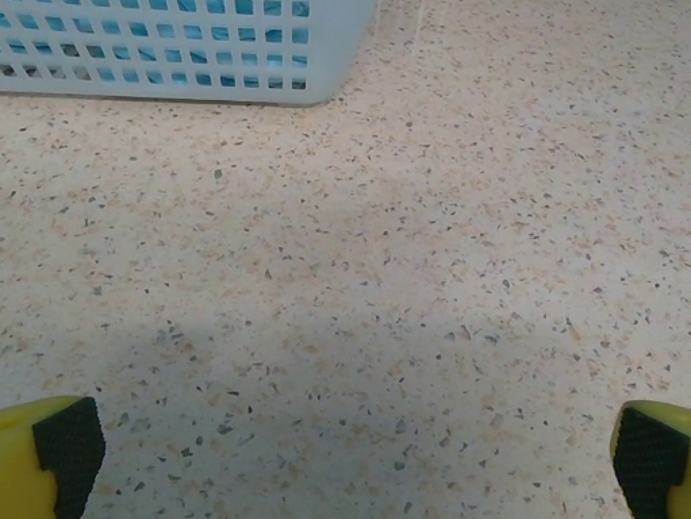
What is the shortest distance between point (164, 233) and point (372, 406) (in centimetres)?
10.3

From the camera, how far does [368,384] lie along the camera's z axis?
0.566ft

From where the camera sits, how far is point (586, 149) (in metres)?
0.253

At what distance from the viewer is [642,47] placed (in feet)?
1.042

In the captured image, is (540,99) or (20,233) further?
(540,99)

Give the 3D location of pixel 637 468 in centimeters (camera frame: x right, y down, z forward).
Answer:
(4.8, 3.4, 8.8)

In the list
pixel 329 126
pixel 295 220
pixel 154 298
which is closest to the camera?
pixel 154 298

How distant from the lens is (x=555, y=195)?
0.762ft

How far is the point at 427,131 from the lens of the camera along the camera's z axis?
252 millimetres

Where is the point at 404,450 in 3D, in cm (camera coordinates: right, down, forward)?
(1.8, 5.7, 16.1)

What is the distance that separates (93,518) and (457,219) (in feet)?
0.531

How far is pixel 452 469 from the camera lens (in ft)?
0.520

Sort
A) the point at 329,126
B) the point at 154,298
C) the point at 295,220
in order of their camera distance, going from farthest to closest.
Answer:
1. the point at 329,126
2. the point at 295,220
3. the point at 154,298

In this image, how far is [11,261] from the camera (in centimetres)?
19.0

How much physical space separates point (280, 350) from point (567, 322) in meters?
0.104

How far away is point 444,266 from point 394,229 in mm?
26

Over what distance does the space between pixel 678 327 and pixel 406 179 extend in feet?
0.392

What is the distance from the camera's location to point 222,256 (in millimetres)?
199

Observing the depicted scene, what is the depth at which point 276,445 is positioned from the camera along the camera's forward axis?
6.26 inches

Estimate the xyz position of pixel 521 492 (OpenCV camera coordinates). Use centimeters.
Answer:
(5.1, 6.8, 15.6)

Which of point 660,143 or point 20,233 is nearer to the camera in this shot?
point 20,233

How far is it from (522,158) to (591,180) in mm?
32

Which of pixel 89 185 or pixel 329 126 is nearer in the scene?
pixel 89 185
